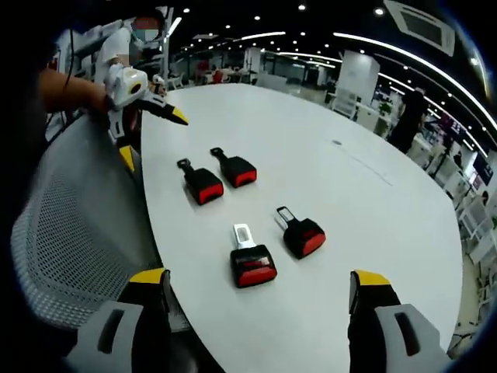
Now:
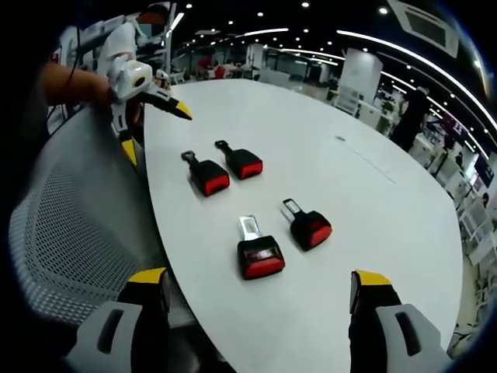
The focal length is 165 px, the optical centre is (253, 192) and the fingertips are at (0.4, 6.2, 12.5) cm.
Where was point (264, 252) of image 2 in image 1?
[256, 261]
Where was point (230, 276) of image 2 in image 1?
[223, 284]
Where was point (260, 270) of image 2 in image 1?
[253, 278]
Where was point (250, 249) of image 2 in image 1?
[242, 257]
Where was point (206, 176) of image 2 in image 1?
[200, 184]
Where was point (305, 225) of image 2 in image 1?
[298, 234]
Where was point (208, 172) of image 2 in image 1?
[202, 181]
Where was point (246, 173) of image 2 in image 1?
[240, 181]
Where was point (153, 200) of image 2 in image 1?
[149, 207]
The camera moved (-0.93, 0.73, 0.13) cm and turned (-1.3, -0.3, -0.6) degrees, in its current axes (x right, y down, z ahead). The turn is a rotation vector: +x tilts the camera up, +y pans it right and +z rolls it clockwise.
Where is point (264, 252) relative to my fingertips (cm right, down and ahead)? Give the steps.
Match in image 1: (256, 261)
Lens distortion: small
With the camera's turn undone = (256, 261) rotated by (1.3, 0.3, 0.6) degrees = (256, 257)
Shift in x = 256 - 264 = -8 px, too small to triangulate
Depth: about 19.1 cm
Right of the camera: about 1.4 cm
Down from the camera: about 7.3 cm
Offset = (right, down, depth) - fingertips = (1.4, 7.3, 19.1) - (0.4, 6.2, 12.5) = (1.0, 1.1, 6.6) cm
Between the fingers? no
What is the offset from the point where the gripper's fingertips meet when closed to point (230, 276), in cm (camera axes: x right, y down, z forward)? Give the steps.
Match in image 1: (223, 284)
Lens distortion: too large to triangulate
Depth: about 18.7 cm
Right of the camera: about -2.9 cm
Down from the camera: about 10.5 cm
Offset = (right, down, depth) - fingertips = (-2.9, 10.5, 18.7) - (0.4, 6.2, 12.5) = (-3.3, 4.3, 6.2) cm
Between the fingers? no
